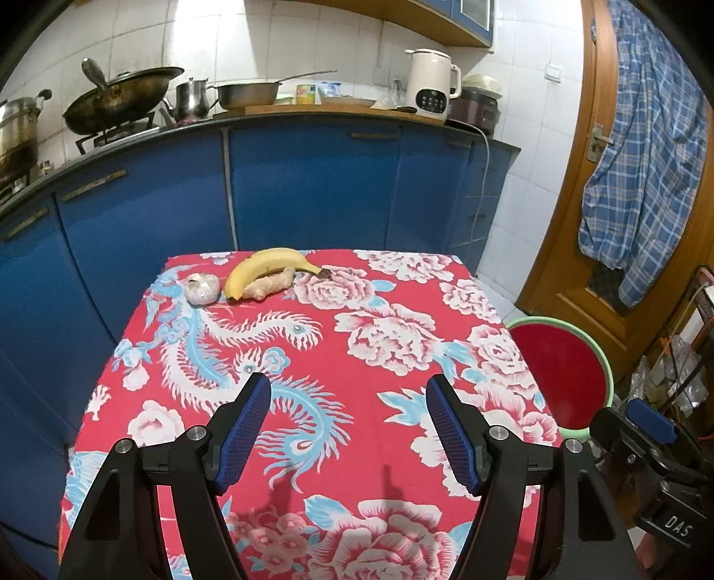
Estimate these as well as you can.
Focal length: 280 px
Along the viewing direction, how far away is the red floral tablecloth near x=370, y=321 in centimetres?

35.8 cm.

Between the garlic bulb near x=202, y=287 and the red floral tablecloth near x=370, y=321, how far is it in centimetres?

23.5 cm.

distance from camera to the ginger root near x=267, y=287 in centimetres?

37.4 cm.

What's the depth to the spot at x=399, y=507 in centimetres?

18.3 cm.

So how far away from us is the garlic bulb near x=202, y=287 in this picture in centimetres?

34.0 cm.

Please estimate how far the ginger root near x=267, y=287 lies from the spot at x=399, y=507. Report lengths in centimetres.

31.4 cm.

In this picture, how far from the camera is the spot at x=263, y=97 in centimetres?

59.7 cm.

